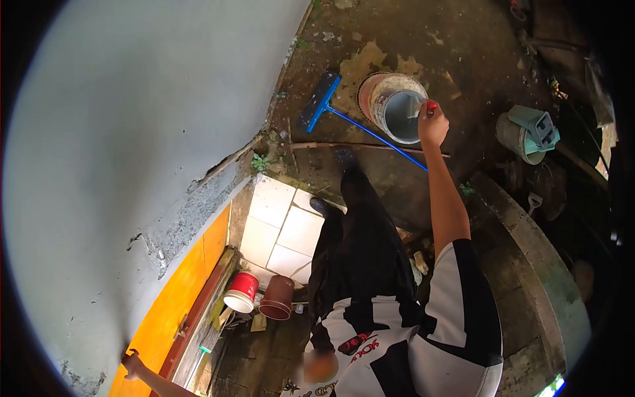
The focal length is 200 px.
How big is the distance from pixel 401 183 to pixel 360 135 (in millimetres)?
471

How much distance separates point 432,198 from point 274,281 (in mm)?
1883

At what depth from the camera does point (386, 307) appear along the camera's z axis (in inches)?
14.92

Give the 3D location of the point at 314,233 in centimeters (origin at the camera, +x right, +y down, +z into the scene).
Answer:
(-1.1, 30.9, 154.8)

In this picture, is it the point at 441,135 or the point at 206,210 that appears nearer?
the point at 441,135

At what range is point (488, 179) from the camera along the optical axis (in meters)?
0.942

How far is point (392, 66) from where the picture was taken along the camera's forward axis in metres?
0.958

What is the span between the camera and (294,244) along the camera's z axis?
5.514 ft

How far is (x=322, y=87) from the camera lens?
3.453 ft

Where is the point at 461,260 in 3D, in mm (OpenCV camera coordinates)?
(1607, 745, 1742)

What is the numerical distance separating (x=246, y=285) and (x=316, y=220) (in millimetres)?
1122

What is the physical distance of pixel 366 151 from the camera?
124.6cm

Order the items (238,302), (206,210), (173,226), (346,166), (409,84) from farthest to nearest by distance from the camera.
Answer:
(238,302), (346,166), (206,210), (409,84), (173,226)

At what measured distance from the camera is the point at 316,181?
141.9 centimetres

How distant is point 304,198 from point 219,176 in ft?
2.393

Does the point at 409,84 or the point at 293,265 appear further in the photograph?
the point at 293,265

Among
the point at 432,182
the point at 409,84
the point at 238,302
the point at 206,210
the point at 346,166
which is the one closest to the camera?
the point at 432,182

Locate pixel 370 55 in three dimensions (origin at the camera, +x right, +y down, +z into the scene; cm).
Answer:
(31.0, -78.4, 93.7)

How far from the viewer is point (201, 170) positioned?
25.82 inches

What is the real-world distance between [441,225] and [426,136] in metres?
0.230

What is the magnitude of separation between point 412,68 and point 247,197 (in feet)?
4.820

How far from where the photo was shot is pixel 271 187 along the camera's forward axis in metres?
1.452
